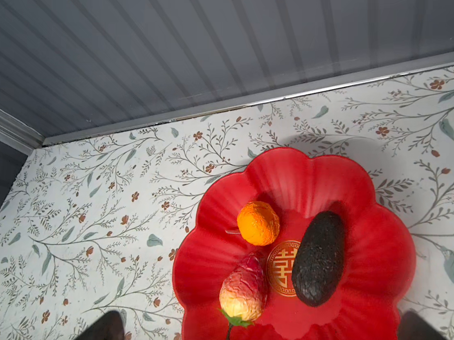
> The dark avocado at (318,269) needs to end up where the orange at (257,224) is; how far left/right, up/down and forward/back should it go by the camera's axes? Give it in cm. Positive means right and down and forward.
-5.9, -3.1, 5.0
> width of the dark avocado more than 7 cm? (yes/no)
no
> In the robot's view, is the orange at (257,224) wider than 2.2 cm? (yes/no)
yes
